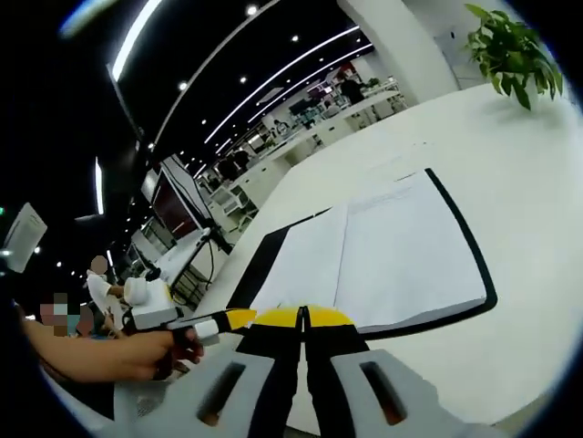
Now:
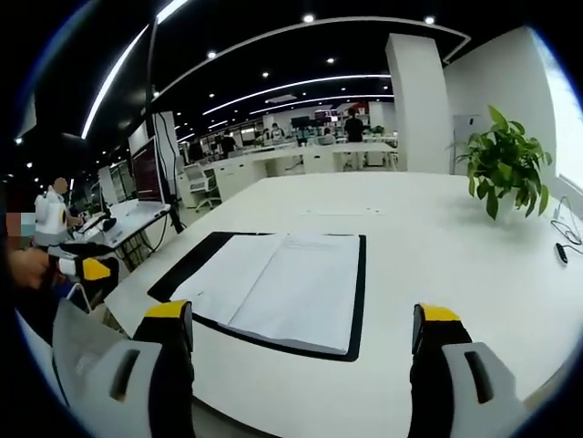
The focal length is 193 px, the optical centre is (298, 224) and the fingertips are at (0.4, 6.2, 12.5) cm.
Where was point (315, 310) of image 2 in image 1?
[429, 264]
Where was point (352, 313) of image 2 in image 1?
[469, 247]
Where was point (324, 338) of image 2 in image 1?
[458, 294]
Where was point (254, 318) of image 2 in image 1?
[360, 308]
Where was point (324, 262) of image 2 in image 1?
[406, 208]
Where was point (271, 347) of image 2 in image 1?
[397, 334]
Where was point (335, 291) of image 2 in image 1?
[437, 233]
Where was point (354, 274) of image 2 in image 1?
[445, 205]
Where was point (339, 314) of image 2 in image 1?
[457, 256]
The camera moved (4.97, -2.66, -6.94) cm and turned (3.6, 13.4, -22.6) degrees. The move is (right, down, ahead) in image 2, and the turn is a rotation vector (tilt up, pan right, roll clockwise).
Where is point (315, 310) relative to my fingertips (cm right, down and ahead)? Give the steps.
Match in image 1: (429, 264)
Lens distortion: too large to triangulate
Depth ≈ 27.5 cm
Right of the camera ≈ 2.6 cm
Down from the camera ≈ 13.3 cm
Offset = (right, down, depth) − fingertips = (2.6, 13.3, 27.5) − (0.4, 6.2, 12.5) = (2.2, 7.1, 15.0) cm
Between the fingers? no
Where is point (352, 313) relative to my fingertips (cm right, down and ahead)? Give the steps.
Match in image 1: (469, 247)
Lens distortion: too large to triangulate
Depth ≈ 25.9 cm
Right of the camera ≈ 8.1 cm
Down from the camera ≈ 13.4 cm
Offset = (right, down, depth) − fingertips = (8.1, 13.4, 25.9) − (0.4, 6.2, 12.5) = (7.7, 7.2, 13.4) cm
Between the fingers? no
